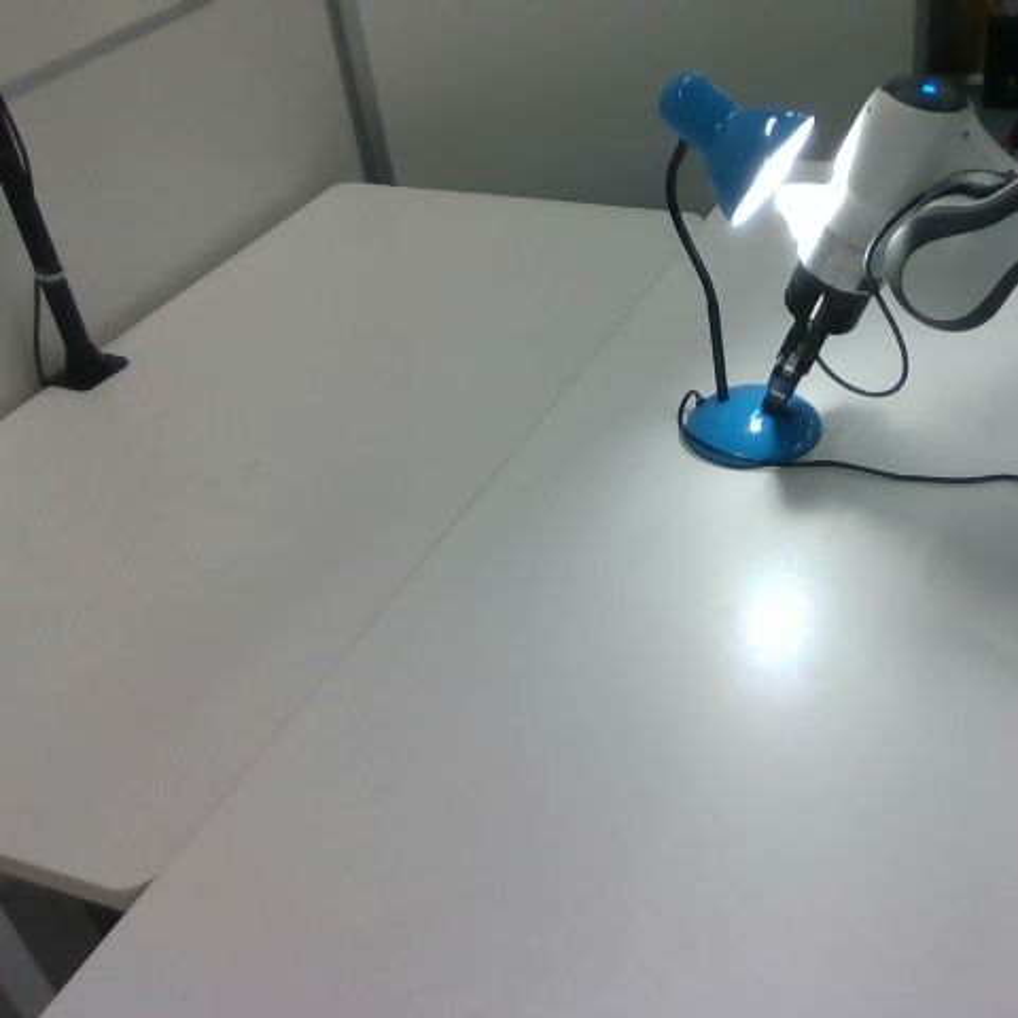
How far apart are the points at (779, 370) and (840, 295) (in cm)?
8.8
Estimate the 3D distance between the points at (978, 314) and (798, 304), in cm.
20.8
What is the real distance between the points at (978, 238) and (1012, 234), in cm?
2.5
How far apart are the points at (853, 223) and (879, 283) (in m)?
0.068
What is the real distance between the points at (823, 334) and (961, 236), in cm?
22.2
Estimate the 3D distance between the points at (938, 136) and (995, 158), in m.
0.053
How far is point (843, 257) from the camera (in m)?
1.101
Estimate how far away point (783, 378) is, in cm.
118.0
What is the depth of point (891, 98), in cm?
101.9
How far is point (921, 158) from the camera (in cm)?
102.9
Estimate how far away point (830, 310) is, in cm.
114.7
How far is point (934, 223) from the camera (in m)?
0.977
